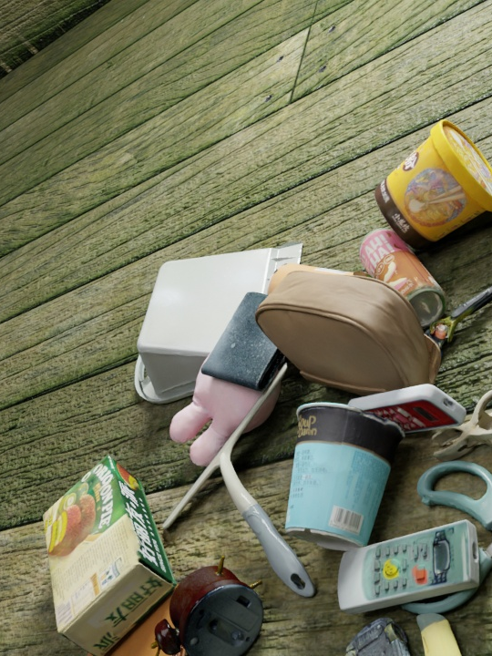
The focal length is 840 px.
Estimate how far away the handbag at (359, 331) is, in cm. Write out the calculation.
Edges: (258, 324), (434, 342)
Actual size ≈ 18.7 cm
Apparent size = √((434 - 258)² + (342 - 324)²) = 177 px
Depth = focal length × actual size / apparent size = 840 × 18.7 / 177 = 88.7 cm
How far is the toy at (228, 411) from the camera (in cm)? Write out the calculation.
Edges: (239, 385), (194, 464)
Actual size ≈ 11.0 cm
Apparent size = √((239 - 194)² + (464 - 385)²) = 91 px
Depth = focal length × actual size / apparent size = 840 × 11.0 / 91 = 101.5 cm
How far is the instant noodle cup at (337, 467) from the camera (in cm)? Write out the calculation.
Edges: (354, 408), (309, 541)
Actual size ≈ 13.6 cm
Apparent size = √((354 - 309)² + (541 - 408)²) = 140 px
Depth = focal length × actual size / apparent size = 840 × 13.6 / 140 = 81.6 cm
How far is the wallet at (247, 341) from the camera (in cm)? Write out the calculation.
Edges: (265, 294), (214, 378)
Actual size ≈ 11.6 cm
Apparent size = √((265 - 214)² + (378 - 294)²) = 98 px
Depth = focal length × actual size / apparent size = 840 × 11.6 / 98 = 99.4 cm
